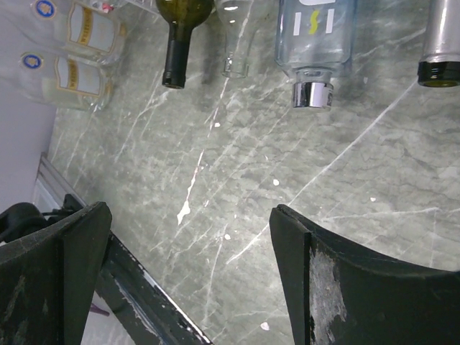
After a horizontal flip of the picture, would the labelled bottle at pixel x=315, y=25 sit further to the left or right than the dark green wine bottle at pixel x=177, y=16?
Left
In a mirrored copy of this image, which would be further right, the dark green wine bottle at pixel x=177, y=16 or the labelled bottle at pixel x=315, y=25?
The dark green wine bottle
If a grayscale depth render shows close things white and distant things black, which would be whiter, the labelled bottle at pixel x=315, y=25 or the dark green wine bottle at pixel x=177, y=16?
The labelled bottle
